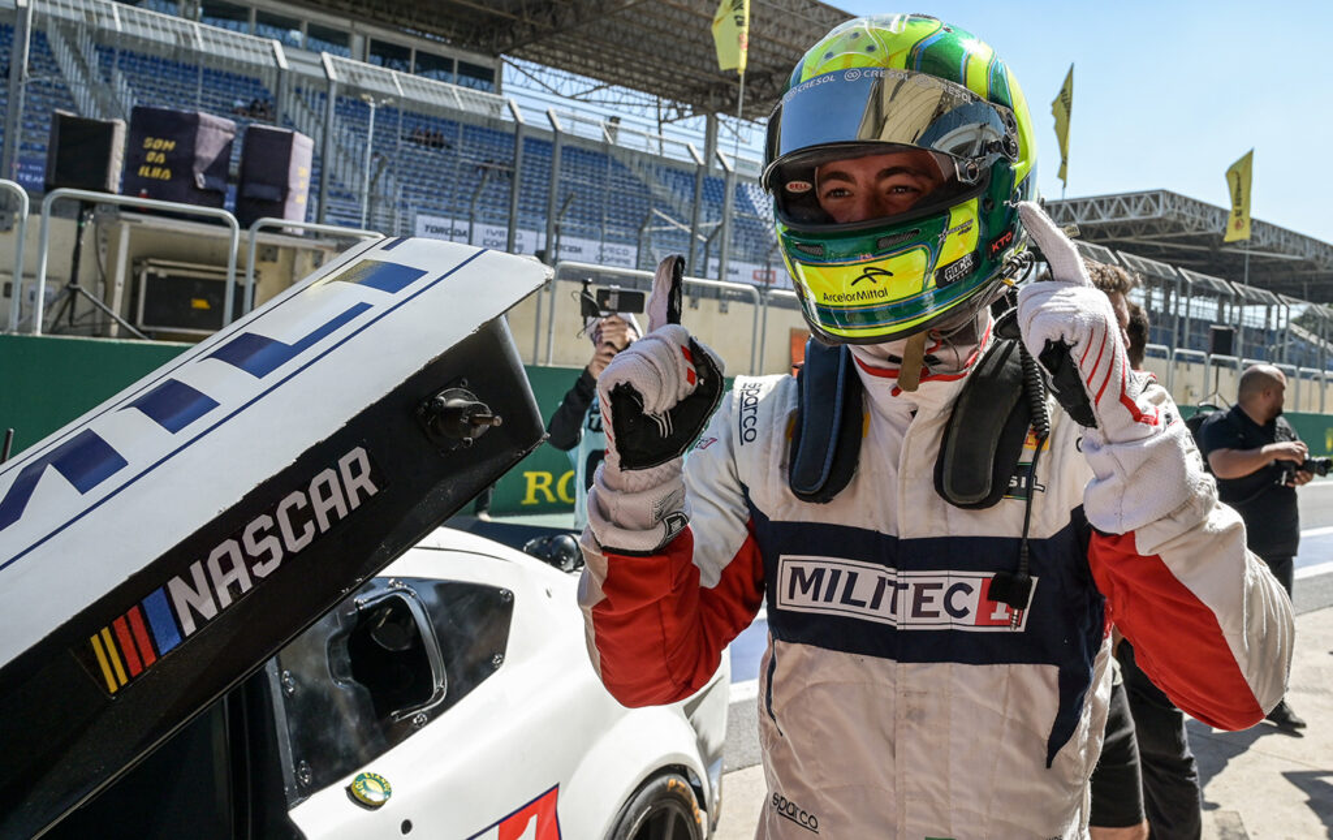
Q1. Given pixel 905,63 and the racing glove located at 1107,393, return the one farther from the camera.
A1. pixel 905,63

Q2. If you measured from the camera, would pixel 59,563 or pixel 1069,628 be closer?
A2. pixel 59,563

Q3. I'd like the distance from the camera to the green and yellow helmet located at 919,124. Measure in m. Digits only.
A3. 1.32

